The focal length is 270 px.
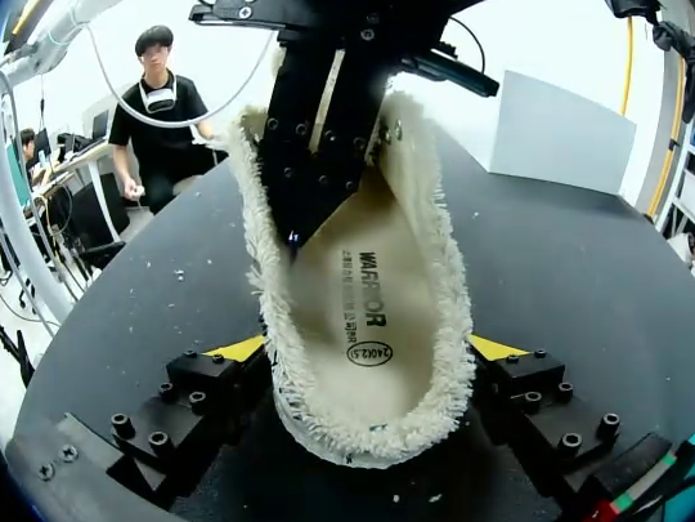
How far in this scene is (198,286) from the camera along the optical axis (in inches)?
6.27

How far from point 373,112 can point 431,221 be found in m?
0.05

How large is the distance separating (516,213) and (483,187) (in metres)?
0.06

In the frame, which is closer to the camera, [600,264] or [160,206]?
[600,264]

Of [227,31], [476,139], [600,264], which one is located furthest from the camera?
[227,31]

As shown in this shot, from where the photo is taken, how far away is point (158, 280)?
0.535 ft

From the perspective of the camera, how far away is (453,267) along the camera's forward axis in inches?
3.43

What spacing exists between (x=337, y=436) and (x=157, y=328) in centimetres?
13.0

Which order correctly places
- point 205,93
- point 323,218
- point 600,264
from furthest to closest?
1. point 205,93
2. point 600,264
3. point 323,218

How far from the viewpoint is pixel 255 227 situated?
9.5 cm

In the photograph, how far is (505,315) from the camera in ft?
0.45

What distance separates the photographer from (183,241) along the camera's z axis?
0.20m

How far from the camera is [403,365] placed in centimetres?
9.3

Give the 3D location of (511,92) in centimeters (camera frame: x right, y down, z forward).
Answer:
(19.4, -20.1, 23.6)

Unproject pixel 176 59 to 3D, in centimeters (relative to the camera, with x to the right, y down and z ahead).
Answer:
(-100.2, -109.7, 99.0)

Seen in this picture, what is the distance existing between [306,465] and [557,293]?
0.590 ft

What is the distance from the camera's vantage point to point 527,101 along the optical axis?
238 mm

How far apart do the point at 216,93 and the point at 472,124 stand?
142.7cm

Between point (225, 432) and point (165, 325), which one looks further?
point (165, 325)

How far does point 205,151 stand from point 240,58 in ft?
1.73

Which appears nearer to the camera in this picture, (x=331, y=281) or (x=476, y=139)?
(x=331, y=281)

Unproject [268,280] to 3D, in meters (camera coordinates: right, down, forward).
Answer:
(-0.026, 0.007, 0.088)

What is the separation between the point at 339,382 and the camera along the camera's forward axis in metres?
0.09
